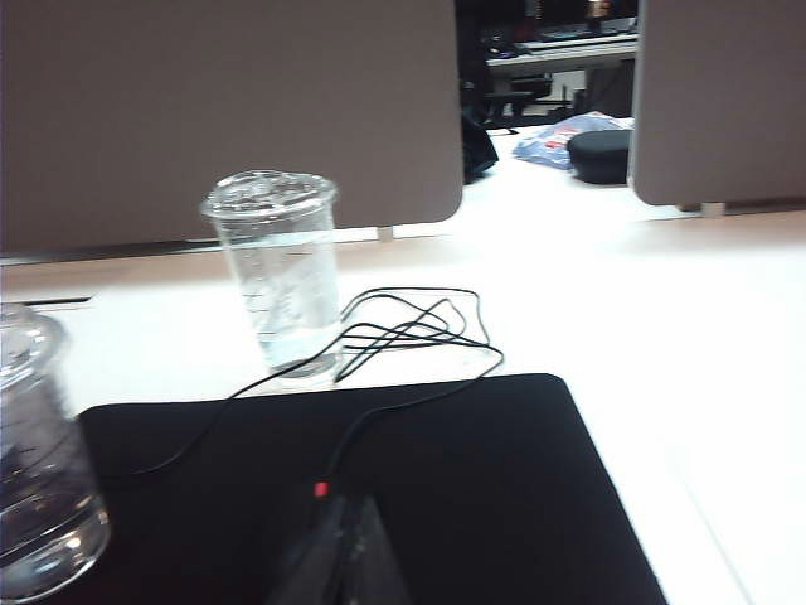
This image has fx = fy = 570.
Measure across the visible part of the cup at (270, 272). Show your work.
Physical size ≈ 15.4 cm
Edge pixels: (268, 170), (273, 371)
Size in the image = sqrt((273 - 268)^2 + (371 - 170)^2) = 201 px
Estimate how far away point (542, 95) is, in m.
3.437
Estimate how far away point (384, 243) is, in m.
0.717
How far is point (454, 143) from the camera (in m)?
0.657
